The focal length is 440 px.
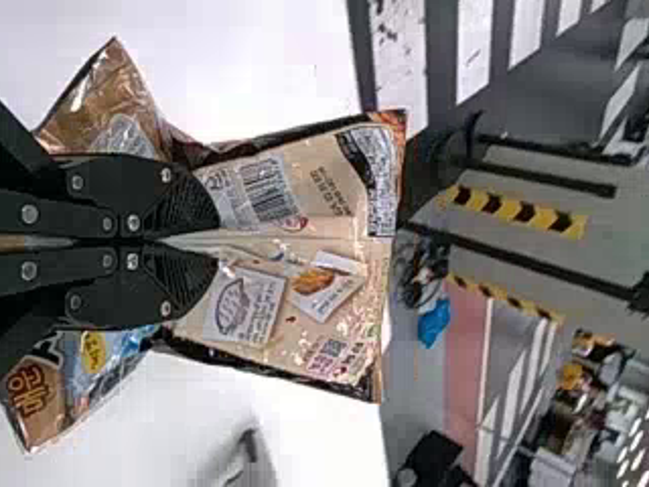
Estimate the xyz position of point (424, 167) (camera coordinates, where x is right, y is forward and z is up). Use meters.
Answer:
(0.547, 2.350, 0.413)

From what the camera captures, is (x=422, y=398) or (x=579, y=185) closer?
(x=579, y=185)

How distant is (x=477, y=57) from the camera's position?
2441 millimetres

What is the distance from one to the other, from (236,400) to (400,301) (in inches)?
81.65

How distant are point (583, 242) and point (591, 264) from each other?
0.127 meters

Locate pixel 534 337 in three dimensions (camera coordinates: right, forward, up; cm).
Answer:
(312.1, 630.4, -140.4)

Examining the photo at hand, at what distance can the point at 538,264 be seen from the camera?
1542mm

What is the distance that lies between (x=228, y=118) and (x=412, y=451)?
3.689 m

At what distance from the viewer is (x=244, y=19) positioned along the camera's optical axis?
0.437 meters

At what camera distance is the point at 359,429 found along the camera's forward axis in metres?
0.988

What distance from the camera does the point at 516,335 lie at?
5310 mm

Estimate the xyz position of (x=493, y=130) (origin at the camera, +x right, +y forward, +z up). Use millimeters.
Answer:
(1164, 2930, 774)

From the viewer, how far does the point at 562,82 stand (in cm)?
383.8

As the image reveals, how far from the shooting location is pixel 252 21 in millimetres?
444

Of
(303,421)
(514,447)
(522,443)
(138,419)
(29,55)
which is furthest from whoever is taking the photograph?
(522,443)

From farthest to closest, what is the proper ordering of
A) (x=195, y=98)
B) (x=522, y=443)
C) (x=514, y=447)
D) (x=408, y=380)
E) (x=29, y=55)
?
(x=522, y=443) → (x=514, y=447) → (x=408, y=380) → (x=195, y=98) → (x=29, y=55)

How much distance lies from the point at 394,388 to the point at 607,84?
4.948 meters

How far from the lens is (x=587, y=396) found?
10.238 m

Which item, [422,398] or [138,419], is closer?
[138,419]

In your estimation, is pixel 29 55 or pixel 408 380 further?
pixel 408 380

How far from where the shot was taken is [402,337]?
2761 millimetres

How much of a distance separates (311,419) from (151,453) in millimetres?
307

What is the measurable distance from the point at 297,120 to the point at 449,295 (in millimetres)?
2818
